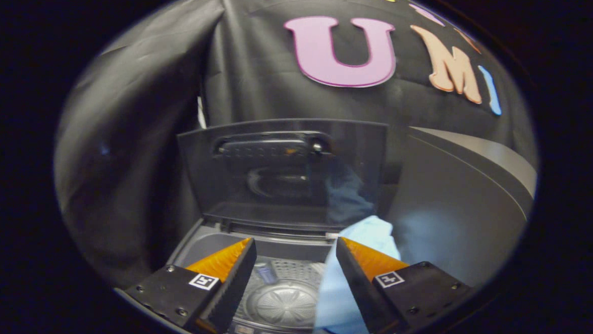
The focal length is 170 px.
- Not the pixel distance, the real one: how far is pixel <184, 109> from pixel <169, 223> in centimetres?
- 34.2 cm
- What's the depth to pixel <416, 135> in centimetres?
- 17.2 cm
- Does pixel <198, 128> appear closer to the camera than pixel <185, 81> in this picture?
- no
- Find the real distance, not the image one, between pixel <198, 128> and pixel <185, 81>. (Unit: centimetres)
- 16.9 cm
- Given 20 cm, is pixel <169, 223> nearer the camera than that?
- no
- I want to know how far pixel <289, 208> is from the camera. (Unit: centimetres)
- 25.7 cm
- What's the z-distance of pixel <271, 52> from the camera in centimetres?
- 33.7 cm
